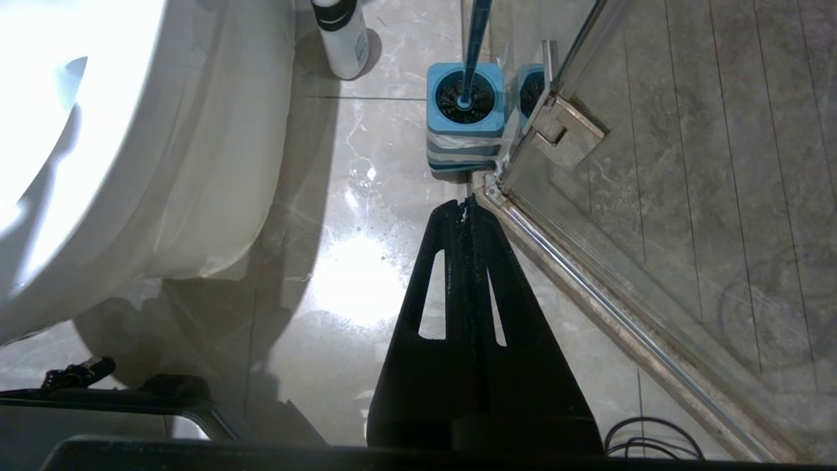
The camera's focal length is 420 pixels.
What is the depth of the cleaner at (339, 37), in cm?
61.1
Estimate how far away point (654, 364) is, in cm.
52.0
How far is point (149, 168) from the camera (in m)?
0.292
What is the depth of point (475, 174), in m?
0.610
